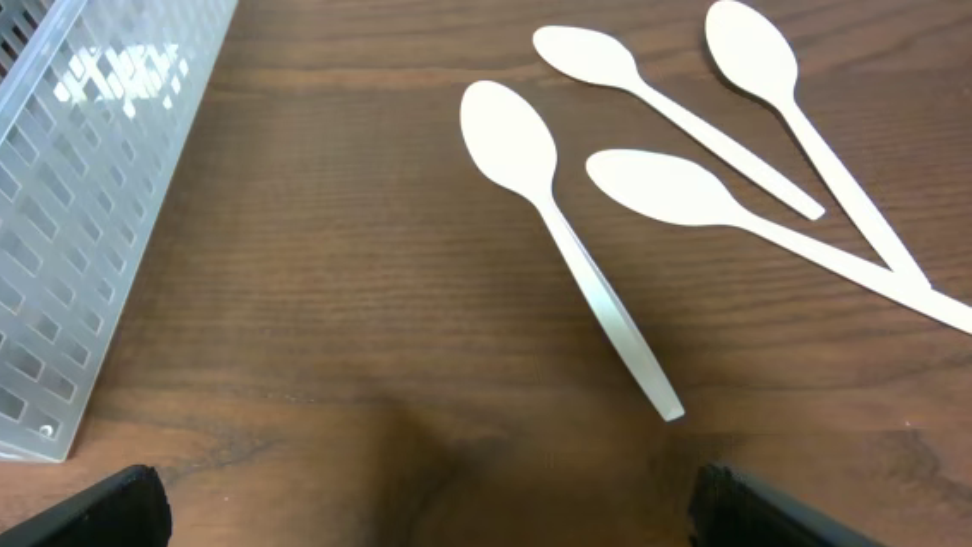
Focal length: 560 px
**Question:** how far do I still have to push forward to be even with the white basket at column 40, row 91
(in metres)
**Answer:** 0.12 m

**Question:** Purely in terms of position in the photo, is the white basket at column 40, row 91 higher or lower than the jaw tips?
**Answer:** Higher

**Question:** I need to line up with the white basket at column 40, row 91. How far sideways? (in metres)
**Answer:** Left by 0.12 m

